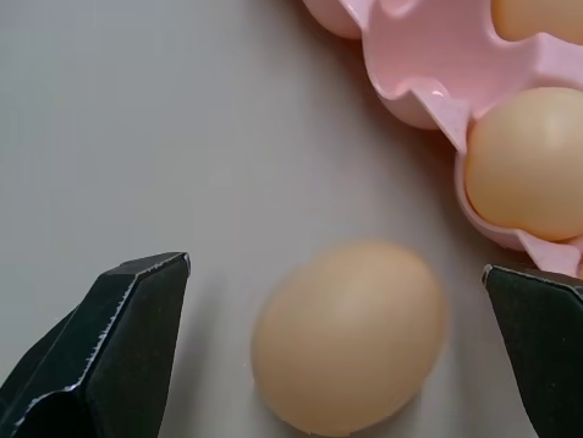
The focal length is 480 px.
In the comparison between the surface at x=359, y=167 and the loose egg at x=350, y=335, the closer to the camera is the loose egg at x=350, y=335.
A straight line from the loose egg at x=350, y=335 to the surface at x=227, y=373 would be 0.04 meters long.
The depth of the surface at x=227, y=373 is 0.11 meters.
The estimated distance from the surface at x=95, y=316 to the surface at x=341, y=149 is 0.10 meters.
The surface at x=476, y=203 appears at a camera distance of 0.12 meters.
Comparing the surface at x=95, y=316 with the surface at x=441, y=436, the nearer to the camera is the surface at x=95, y=316.
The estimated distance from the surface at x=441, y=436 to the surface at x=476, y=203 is 0.06 meters.
